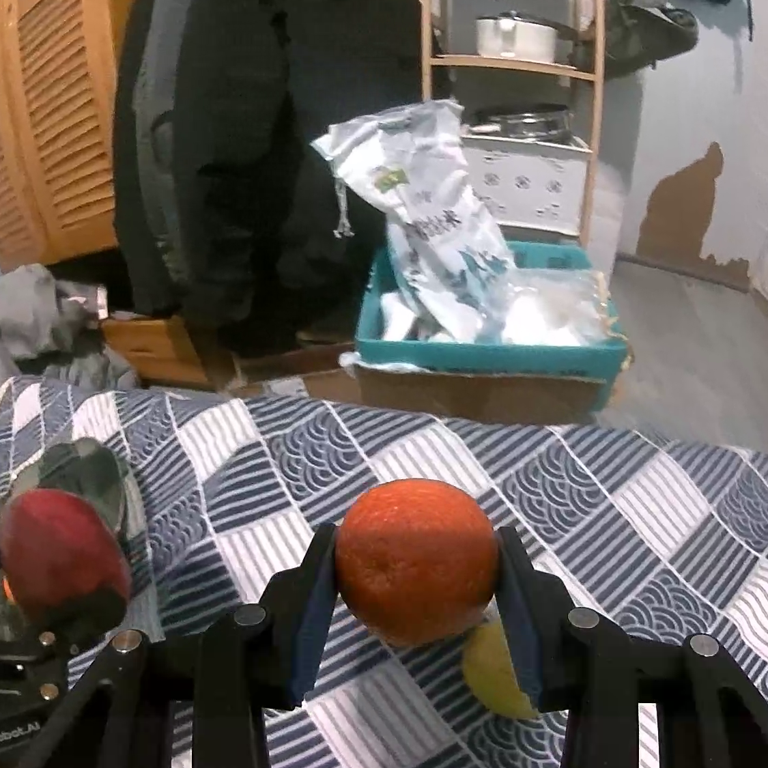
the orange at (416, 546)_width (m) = 0.041
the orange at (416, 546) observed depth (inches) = 3.8
